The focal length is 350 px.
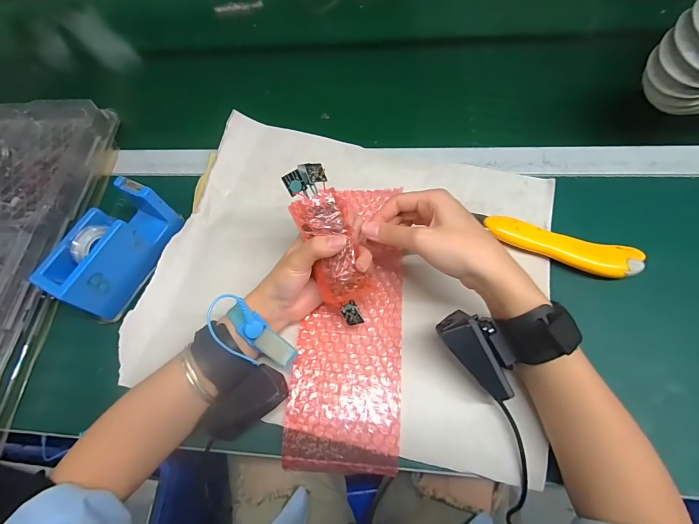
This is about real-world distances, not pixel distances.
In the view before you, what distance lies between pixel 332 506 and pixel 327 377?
327mm

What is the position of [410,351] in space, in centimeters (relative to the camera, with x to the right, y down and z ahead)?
(5.6, 8.1, 33.3)

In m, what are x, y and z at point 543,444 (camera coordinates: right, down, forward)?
(0.151, 0.142, 0.295)

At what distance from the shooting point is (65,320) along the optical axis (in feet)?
1.269

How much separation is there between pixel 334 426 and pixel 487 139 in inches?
14.82

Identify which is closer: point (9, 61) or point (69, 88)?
point (9, 61)

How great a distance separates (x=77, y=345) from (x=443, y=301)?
0.408 metres

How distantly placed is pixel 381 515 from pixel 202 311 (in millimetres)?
398

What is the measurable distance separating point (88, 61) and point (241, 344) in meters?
1.417

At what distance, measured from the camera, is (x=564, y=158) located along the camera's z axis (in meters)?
0.420

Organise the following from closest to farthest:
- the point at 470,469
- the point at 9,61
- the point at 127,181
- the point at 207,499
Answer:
the point at 470,469
the point at 127,181
the point at 207,499
the point at 9,61

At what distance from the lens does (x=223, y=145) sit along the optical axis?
41.9 cm

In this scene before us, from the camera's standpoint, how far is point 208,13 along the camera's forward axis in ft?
2.228

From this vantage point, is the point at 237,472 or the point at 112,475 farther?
the point at 237,472

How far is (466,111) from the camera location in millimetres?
474

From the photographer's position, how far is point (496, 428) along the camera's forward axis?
30.4 centimetres

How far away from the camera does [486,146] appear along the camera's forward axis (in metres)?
0.440

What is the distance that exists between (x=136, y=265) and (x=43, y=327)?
12.2 cm

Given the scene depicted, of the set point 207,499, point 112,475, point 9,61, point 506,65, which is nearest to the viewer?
point 112,475

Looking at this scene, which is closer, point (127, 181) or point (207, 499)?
point (127, 181)

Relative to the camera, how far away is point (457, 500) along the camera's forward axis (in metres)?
0.492

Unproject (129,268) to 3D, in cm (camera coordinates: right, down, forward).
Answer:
(-22.8, 0.6, 35.6)

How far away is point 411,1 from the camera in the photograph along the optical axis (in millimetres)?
605
